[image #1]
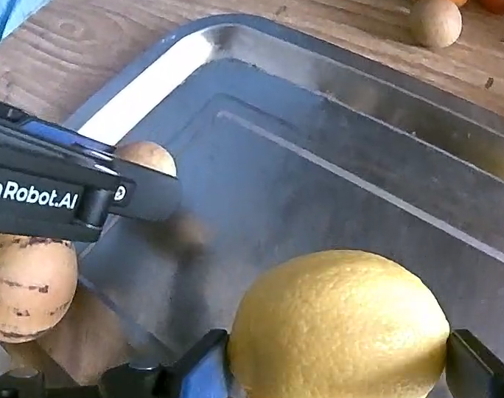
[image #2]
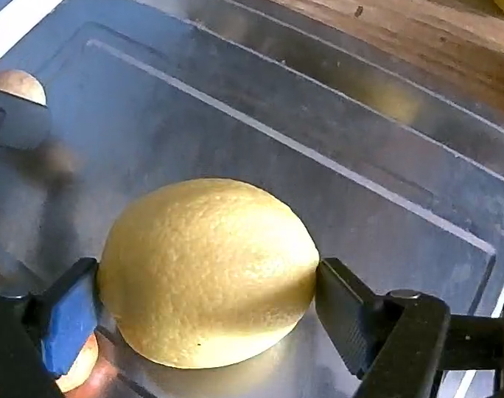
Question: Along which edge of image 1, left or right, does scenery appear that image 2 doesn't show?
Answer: Left

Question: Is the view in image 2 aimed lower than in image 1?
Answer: Yes

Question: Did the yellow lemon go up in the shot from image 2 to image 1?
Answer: No

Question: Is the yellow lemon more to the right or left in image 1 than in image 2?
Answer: Right

